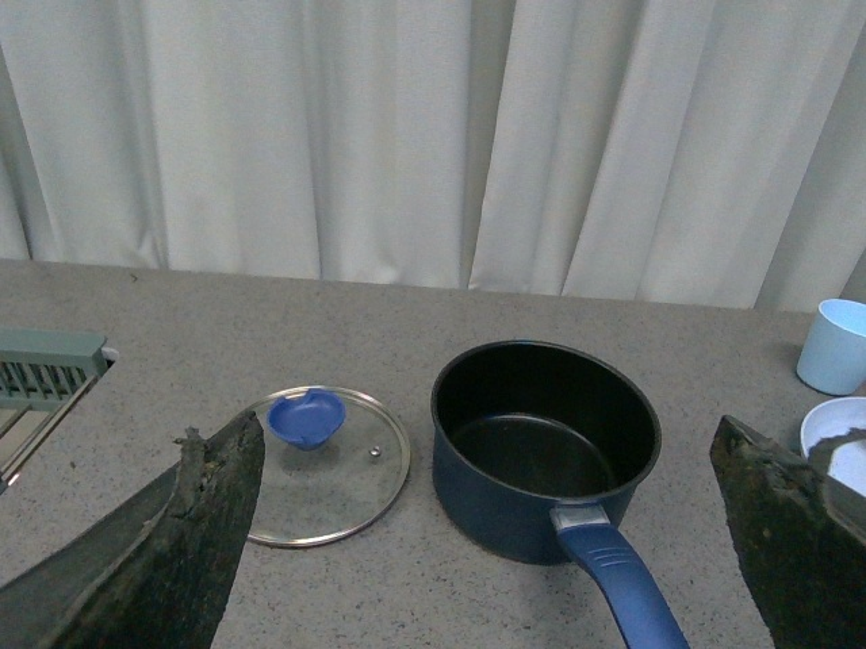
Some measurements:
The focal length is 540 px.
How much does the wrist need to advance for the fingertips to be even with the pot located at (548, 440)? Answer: 292 millimeters
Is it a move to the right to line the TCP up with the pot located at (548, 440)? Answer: yes
